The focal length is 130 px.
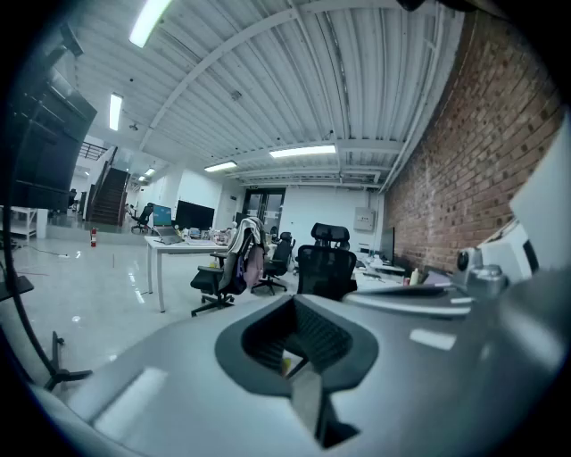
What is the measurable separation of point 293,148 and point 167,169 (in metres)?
4.298

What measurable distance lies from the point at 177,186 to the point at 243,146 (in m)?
2.098

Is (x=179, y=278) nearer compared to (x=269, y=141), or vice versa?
(x=179, y=278)

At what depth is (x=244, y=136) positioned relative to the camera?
93.73 inches

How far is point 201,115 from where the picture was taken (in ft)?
5.649

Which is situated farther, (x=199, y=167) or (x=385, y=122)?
(x=199, y=167)

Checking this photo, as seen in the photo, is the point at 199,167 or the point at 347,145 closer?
the point at 347,145

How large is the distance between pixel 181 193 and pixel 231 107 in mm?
2649

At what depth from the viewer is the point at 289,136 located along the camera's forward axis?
2.269 metres

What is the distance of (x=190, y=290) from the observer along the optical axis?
65.07 inches

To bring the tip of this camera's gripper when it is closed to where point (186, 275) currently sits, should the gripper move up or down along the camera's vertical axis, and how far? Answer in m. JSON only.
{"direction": "down", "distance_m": 0.821}

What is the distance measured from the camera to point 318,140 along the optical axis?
2285 mm

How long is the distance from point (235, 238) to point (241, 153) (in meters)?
2.784

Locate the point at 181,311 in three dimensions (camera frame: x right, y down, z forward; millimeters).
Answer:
(-1225, 964, 1159)

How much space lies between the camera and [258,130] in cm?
219.2

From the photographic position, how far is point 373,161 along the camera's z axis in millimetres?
2531

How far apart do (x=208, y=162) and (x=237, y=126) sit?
2151 mm

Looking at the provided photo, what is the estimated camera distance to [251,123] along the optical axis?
2003mm

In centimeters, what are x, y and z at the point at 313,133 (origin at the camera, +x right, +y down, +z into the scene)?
(45.6, -170.8, 211.5)

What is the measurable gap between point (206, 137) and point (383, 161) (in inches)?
154.61

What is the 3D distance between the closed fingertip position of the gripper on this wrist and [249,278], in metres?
1.360

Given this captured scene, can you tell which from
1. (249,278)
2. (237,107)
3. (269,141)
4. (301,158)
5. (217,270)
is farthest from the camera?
(301,158)

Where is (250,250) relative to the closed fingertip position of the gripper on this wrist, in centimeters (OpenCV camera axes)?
(-40.4, 17.9, 125.7)

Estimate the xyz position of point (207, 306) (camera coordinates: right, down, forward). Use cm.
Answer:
(-91.4, 88.9, 126.6)

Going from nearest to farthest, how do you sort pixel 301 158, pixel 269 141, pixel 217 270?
1. pixel 217 270
2. pixel 269 141
3. pixel 301 158

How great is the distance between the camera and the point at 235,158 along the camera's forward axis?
3.134 meters

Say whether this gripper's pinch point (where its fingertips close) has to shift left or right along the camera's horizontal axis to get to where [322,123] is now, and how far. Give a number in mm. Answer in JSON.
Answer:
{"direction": "right", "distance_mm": 549}
